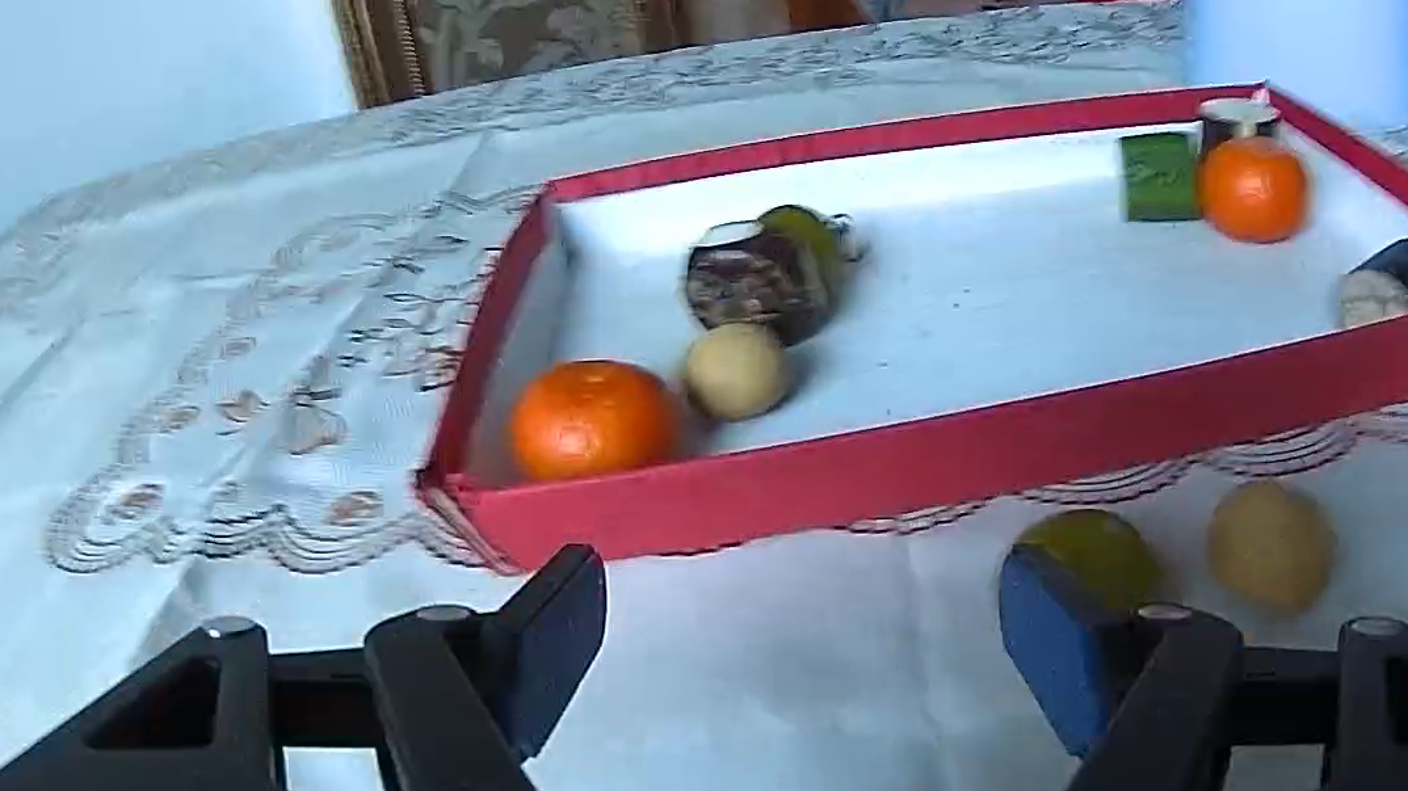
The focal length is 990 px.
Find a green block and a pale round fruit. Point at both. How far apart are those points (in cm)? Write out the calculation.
Green block: pixel (1159, 163), depth ≈ 34.7 cm
Pale round fruit: pixel (1269, 535), depth ≈ 19.1 cm
Gap across the image ≈ 11.1 cm
Depth gap = 34.7 - 19.1 = 15.6 cm
Total distance = √(gap across the image² + depth gap²) = √(11.1² + 15.6²) = 19.1 cm
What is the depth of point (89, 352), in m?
0.399
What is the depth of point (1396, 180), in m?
0.317
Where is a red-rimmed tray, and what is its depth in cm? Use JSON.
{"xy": [1007, 281], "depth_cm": 34.0}
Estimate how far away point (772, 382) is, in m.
0.282
